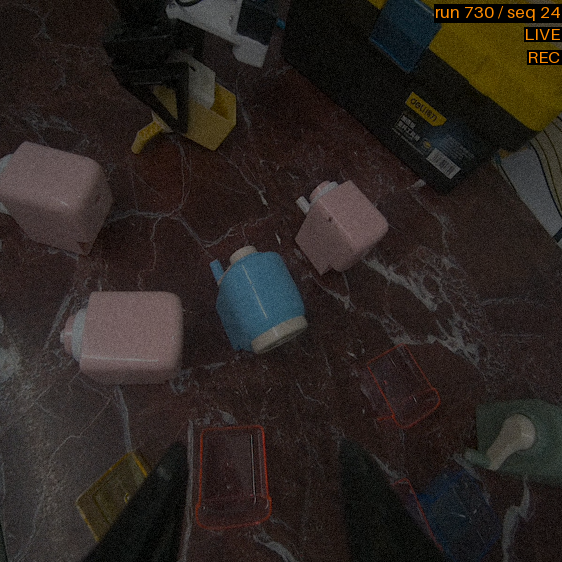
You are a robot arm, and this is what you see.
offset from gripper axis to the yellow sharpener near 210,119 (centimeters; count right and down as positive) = -6, -8
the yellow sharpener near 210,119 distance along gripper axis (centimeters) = 33
